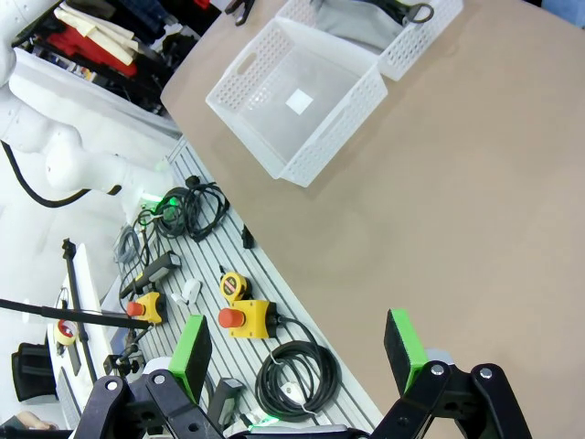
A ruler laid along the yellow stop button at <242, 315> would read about 0.110m.
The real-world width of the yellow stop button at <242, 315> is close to 0.070m.
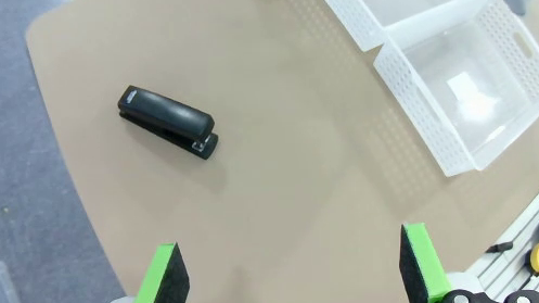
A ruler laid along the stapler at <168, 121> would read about 0.120m.
